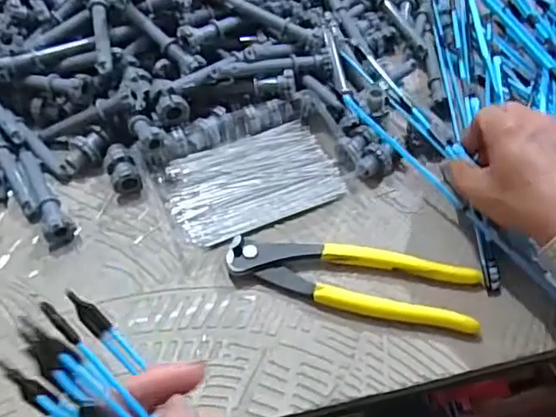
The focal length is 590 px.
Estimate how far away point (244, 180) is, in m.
0.424
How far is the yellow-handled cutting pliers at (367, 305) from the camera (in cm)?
38.8
